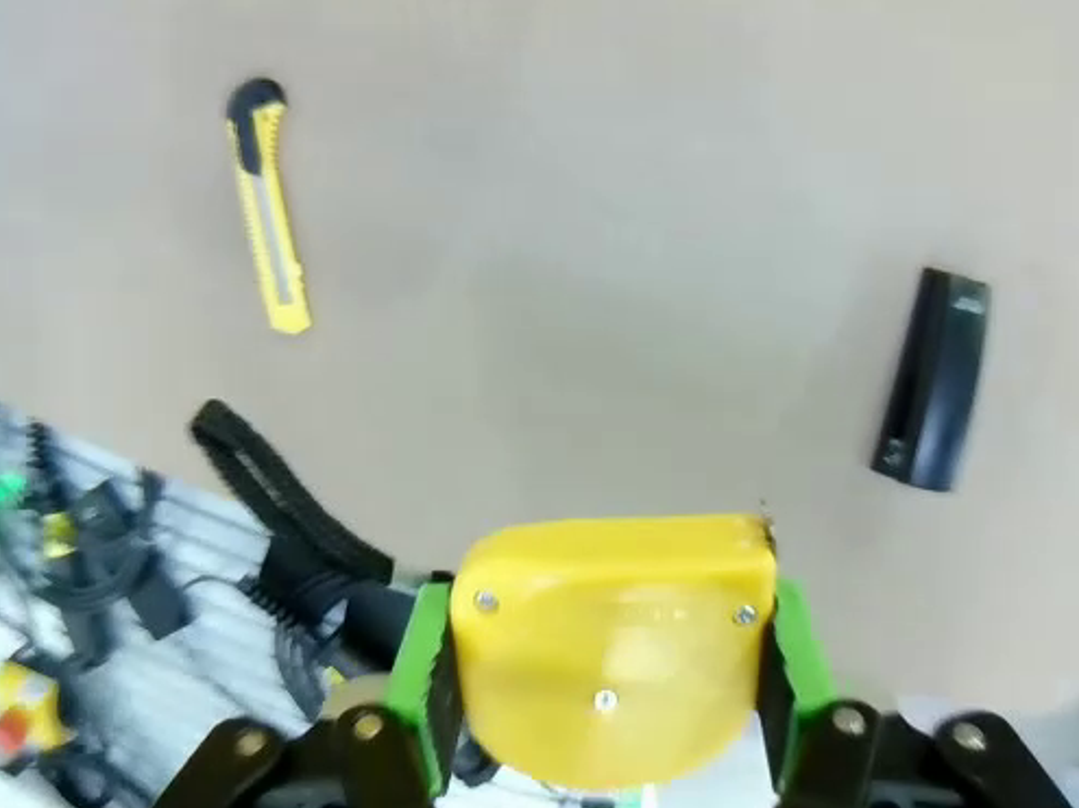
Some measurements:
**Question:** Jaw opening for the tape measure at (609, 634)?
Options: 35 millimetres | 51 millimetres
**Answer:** 51 millimetres

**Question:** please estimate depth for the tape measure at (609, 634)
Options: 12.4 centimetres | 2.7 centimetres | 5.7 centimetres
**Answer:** 12.4 centimetres

